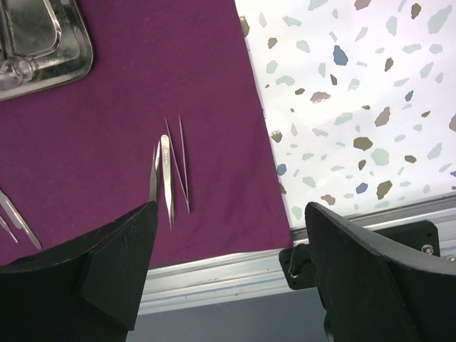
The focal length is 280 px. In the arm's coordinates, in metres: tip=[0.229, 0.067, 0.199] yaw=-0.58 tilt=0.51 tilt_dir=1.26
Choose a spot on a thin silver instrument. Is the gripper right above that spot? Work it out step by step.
Thin silver instrument: pixel (7, 204)
Spot straight below the gripper: (256, 128)
Offset right in the image ≈ -0.374 m
Offset up in the image ≈ -0.128 m
Image right, in the arm's axes = (cos(yaw), sin(yaw)) = (cos(-0.58), sin(-0.58)) = (0.836, -0.548)
Image up, in the arm's axes = (-sin(yaw), cos(yaw)) = (0.548, 0.836)
Move = offset right · image right + offset up · image up = -0.374 · (0.836, -0.548) + (-0.128) · (0.548, 0.836) = (-0.383, 0.098) m
New position = tip + move = (0.229, 0.067) + (-0.383, 0.098) = (-0.154, 0.165) m
Length of the move = √((-0.383)² + 0.098²) = 0.395 m
Lined up (within 0.02 m)? 0.395 ≥ 0.02, so no
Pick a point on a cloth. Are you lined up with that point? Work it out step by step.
Cloth: pixel (78, 139)
Spot straight below the gripper: (256, 128)
Offset right in the image ≈ -0.227 m
Offset up in the image ≈ -0.020 m
Image right, in the arm's axes = (cos(yaw), sin(yaw)) = (cos(-0.58), sin(-0.58)) = (0.836, -0.548)
Image up, in the arm's axes = (-sin(yaw), cos(yaw)) = (0.548, 0.836)
Move = offset right · image right + offset up · image up = -0.227 · (0.836, -0.548) + (-0.020) · (0.548, 0.836) = (-0.201, 0.108) m
New position = tip + move = (0.229, 0.067) + (-0.201, 0.108) = (0.028, 0.175) m
Length of the move = √((-0.201)² + 0.108²) = 0.228 m
Lined up (within 0.02 m)? 0.228 ≥ 0.02, so no
